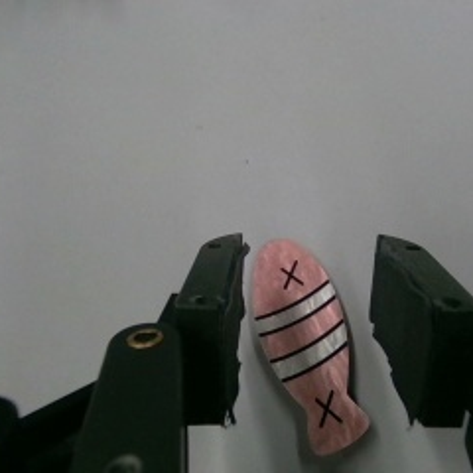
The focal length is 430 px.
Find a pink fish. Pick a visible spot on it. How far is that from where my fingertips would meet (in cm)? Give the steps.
Where the fingertips would meet: at (299, 261), depth ≈ 11.2 cm
Pink fish: at (298, 318), depth ≈ 9.7 cm
Ahead = object depth - fingertip depth = 9.7 - 11.2 = -1.5 cm
Right of the fingertips ≈ -0.1 cm
Down from the fingertips ≈ 1.2 cm
Straight-line distance = √(ahead² + right² + down²) = √((-1.5)² + (-0.1)² + 1.2²) = 1.9 cm
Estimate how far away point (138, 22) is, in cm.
16.9
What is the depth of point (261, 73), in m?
0.15
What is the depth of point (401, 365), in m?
0.08
